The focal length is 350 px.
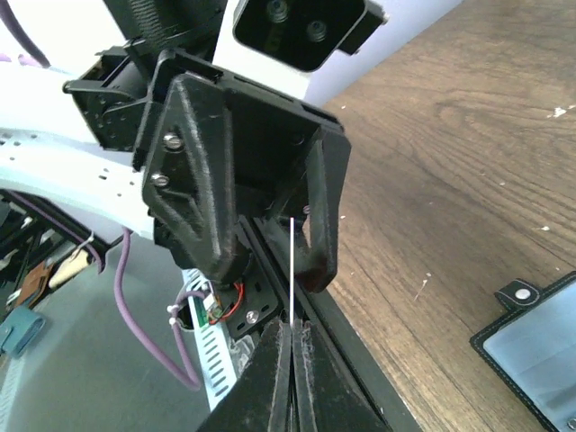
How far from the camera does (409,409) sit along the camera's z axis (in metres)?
0.28

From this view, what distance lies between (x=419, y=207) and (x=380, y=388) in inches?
7.91

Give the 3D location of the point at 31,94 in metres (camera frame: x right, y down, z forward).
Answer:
(-0.196, -0.093, 0.267)

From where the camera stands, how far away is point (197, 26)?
200 millimetres

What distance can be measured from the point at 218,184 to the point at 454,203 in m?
0.33

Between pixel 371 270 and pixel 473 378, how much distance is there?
0.456 feet

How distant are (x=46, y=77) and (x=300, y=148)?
0.21m

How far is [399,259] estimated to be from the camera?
37.1 cm

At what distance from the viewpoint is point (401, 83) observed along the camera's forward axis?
580 millimetres

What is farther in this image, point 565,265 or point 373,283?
point 373,283

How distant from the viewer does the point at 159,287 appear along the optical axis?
548mm

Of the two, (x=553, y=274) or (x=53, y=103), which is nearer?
(x=53, y=103)

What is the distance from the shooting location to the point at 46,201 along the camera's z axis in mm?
633

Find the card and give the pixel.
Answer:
(292, 270)

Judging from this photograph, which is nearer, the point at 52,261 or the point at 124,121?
the point at 124,121

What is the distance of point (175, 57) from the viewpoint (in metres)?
0.15

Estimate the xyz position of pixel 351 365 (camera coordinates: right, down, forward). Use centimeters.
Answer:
(6.1, 14.0, 32.6)

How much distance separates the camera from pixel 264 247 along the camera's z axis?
0.47 m
